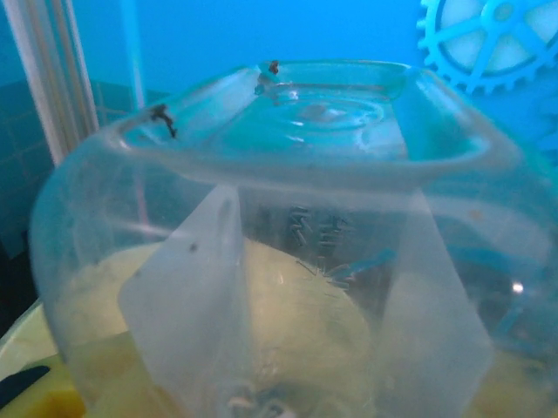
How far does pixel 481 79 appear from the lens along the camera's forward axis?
0.295 metres

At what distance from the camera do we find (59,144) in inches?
15.21

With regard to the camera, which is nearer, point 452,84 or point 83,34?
point 452,84

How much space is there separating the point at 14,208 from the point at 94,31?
0.204m

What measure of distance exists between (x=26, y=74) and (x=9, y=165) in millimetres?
93

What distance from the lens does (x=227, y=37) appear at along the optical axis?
1.052 ft

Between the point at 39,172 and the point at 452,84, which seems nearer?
the point at 452,84

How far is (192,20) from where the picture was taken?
31.9 centimetres

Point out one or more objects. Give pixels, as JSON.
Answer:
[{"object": "clear bottle", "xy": [314, 157]}]

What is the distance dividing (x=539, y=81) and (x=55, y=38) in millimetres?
450

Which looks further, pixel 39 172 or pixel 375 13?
pixel 39 172

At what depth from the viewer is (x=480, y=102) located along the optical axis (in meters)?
0.305

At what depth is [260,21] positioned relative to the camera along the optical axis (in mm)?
308

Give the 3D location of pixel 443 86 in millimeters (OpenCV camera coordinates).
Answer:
(149, -110, 304)

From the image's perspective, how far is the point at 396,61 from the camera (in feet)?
0.995

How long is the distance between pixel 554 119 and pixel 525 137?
25 mm

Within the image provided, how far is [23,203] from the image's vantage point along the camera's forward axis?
1.199 feet

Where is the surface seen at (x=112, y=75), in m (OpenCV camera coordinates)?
(-0.182, -0.145, 0.366)
